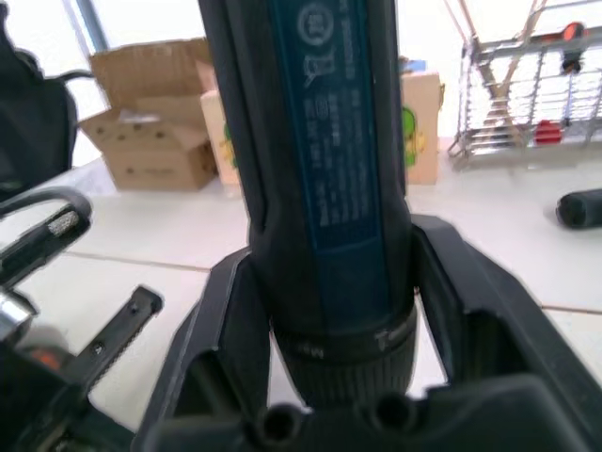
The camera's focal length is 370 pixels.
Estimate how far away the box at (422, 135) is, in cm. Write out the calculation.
Physical span ~ 12.6 cm
Opposite edges: (421, 71), (424, 183)
Span in pixels = sqrt((424 - 421)**2 + (183 - 71)**2) = 112 px
Depth = focal length * physical span / span in pixels = 370 * 12.6 / 112 = 41.6 cm
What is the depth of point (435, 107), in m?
0.410
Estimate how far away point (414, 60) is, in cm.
45.9
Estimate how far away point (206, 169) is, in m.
0.538
